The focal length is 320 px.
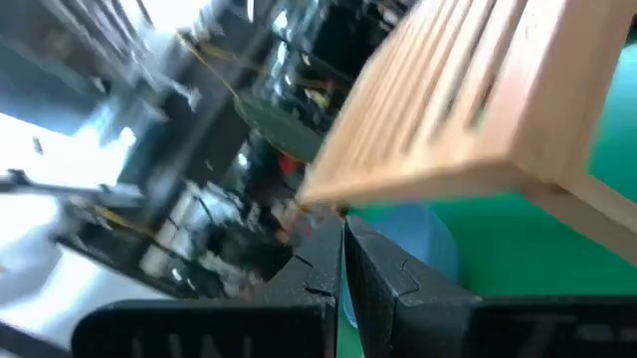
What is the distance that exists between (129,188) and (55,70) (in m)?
1.361

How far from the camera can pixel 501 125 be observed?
10.8 centimetres

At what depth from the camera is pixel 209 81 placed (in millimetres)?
3805

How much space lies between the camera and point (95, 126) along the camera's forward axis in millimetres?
3535

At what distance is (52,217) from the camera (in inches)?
130.37

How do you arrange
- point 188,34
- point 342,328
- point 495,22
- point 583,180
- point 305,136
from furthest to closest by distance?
point 188,34, point 305,136, point 342,328, point 495,22, point 583,180

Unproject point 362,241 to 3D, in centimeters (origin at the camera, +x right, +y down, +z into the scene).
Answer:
(1.2, 1.6, 8.5)

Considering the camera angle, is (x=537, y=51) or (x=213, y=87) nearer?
(x=537, y=51)

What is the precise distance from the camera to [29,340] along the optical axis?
24.83 inches

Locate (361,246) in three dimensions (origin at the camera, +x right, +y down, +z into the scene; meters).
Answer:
(0.011, 0.017, 0.083)

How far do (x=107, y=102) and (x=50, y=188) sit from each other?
1.062m

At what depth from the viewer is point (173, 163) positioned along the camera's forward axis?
3.774m

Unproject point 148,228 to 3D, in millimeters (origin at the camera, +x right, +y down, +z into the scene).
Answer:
(-1916, 558, 3682)

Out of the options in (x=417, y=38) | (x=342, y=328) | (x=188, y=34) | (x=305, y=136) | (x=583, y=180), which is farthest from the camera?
(x=188, y=34)

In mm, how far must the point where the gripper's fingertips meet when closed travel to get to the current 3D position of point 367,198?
113

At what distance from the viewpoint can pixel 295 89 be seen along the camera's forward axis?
354.1 cm

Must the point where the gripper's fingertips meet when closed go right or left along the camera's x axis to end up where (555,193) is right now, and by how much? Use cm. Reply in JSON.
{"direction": "right", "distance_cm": 6.7}

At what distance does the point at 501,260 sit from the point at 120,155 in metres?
4.141

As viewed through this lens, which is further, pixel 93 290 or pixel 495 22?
pixel 93 290

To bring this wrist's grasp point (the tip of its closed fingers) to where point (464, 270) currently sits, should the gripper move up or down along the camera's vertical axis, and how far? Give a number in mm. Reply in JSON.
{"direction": "down", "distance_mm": 76}

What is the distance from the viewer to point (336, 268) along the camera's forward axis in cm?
7.0

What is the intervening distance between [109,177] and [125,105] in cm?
82.7

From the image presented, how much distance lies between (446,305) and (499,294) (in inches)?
11.34

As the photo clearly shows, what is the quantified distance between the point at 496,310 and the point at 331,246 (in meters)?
0.048

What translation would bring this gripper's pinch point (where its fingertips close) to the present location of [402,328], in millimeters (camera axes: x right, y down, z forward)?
(5, 9, -51)

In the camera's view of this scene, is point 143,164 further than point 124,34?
Yes

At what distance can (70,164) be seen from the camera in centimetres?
340.5
